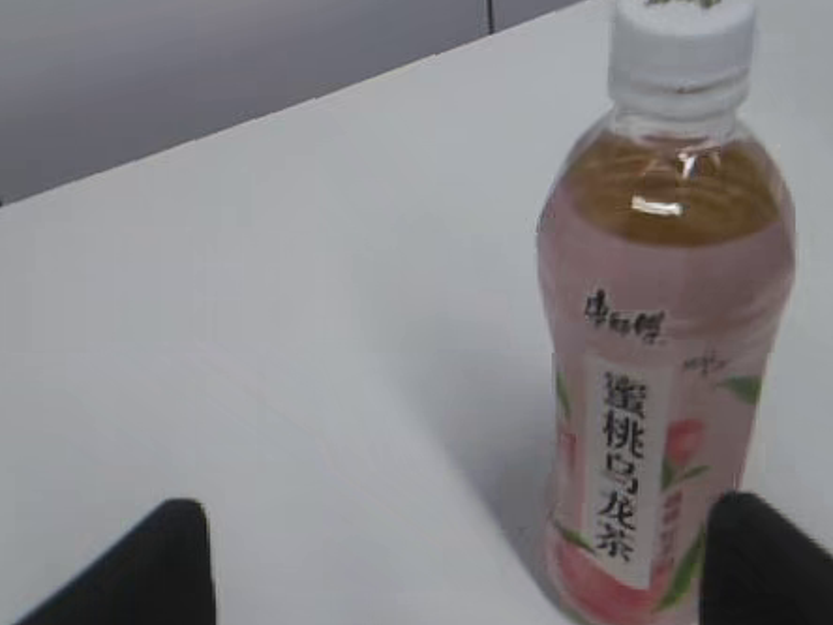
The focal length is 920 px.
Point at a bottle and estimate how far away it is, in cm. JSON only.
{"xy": [661, 361], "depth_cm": 22.0}
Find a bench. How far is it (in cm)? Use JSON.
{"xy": [211, 361], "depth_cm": 43.1}
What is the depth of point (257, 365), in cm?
42.6
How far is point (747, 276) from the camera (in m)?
0.21
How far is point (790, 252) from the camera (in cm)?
21.5
